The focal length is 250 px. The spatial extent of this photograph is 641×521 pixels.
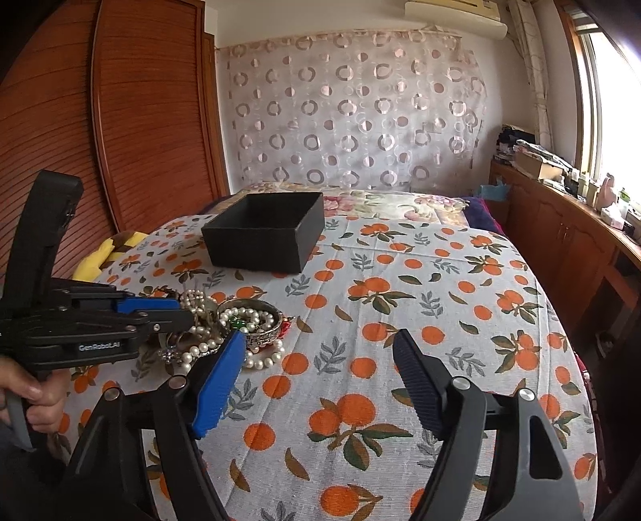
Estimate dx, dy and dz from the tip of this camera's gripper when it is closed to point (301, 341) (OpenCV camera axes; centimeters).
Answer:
(-1.6, 2.3, 7.4)

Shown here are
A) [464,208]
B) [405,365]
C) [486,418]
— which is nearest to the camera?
[486,418]

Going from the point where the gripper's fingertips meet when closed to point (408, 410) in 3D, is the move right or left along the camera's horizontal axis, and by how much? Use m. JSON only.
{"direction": "right", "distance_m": 0.060}

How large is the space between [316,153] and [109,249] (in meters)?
1.887

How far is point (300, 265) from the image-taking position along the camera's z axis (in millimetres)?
275

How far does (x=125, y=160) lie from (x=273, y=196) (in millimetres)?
853

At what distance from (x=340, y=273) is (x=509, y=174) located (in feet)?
6.371

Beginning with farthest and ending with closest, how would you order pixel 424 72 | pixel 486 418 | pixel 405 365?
1. pixel 424 72
2. pixel 405 365
3. pixel 486 418

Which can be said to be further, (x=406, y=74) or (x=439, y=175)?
(x=439, y=175)

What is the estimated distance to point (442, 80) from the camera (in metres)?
1.369

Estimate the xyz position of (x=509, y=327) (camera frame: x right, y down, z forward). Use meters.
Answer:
(0.188, 0.056, 0.185)

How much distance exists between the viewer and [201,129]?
1.119 m

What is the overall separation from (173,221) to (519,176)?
1989mm

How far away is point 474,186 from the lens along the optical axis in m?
1.782

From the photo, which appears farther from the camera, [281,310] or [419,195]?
[419,195]

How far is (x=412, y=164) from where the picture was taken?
1.876 meters

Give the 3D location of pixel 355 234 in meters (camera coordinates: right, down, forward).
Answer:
(0.053, -0.052, 0.355)

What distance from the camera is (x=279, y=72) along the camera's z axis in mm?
1622

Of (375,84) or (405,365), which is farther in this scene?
(375,84)

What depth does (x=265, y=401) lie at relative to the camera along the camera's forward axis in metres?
0.157

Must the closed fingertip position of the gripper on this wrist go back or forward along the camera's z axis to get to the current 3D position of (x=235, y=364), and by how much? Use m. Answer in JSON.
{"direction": "back", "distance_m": 0.035}

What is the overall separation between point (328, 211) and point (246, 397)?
3.551 feet

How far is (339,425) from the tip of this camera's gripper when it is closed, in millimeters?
67

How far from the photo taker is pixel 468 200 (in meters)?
1.212

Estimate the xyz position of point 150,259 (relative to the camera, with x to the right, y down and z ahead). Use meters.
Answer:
(-0.288, -0.020, 0.350)

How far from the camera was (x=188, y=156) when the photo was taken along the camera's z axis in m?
1.076

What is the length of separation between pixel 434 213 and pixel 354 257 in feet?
3.287
